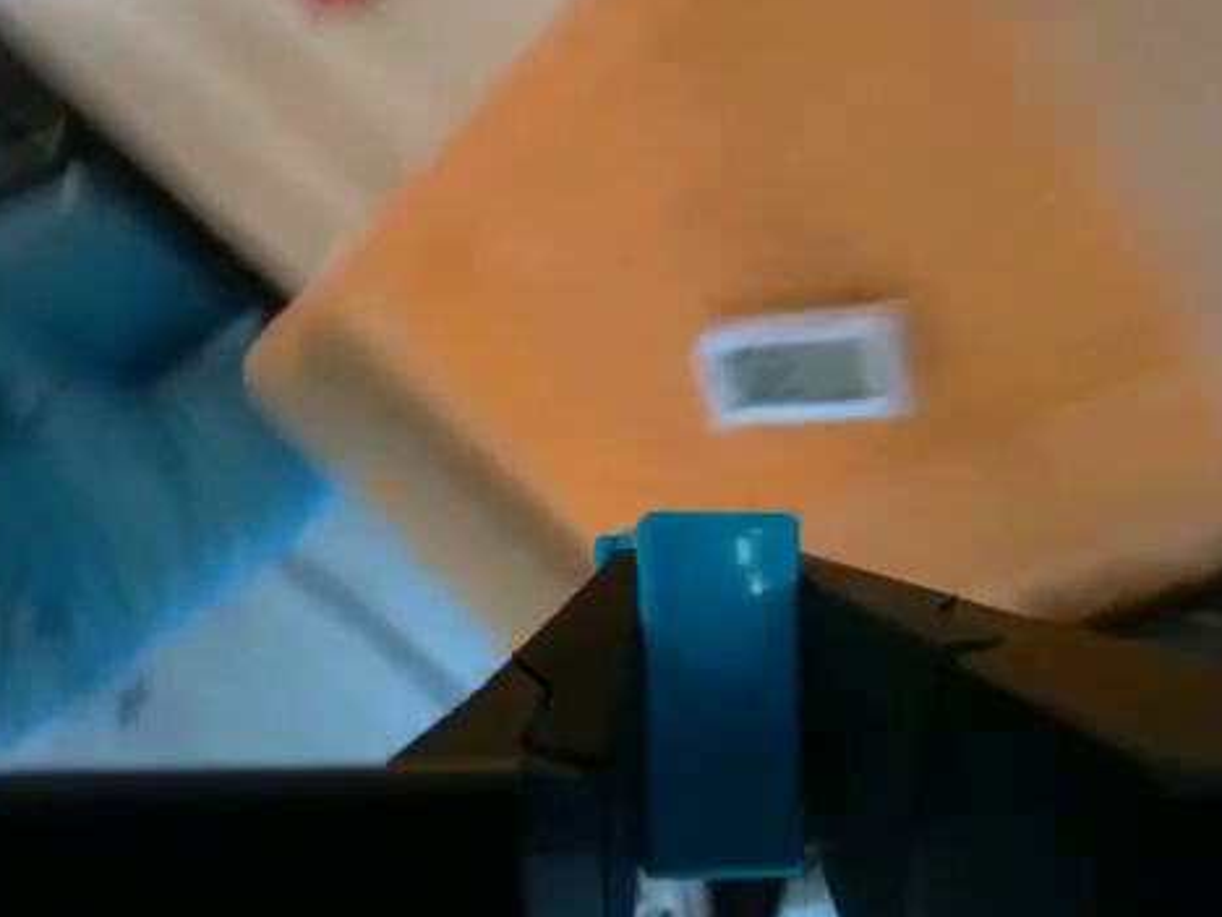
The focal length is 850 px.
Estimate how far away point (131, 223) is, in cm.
39.3
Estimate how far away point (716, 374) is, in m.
0.289
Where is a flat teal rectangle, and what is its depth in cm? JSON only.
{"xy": [714, 643], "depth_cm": 8.6}
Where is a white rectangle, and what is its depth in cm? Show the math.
Position in the image: (808, 367)
Endpoints: (700, 376), (906, 360)
Size in pixels = sqrt((906 - 700)^2 + (376 - 360)^2) = 207 px
Actual size: about 6.7 cm
Depth = focal length * actual size / size in pixels = 850 * 6.7 / 207 = 27.5 cm
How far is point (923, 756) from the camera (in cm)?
6.2
